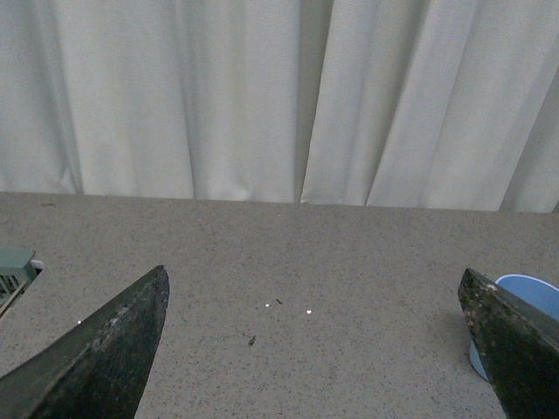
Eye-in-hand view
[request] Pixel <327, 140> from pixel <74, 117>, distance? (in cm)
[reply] The distance is about 42.0 cm.
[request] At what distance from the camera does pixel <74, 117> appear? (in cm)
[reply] The depth is 56.4 cm.
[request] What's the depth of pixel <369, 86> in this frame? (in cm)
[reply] Close to 55.9 cm.
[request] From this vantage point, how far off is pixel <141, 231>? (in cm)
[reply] It's about 56.1 cm away.
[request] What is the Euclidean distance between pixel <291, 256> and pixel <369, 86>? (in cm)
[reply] It's about 29.9 cm.
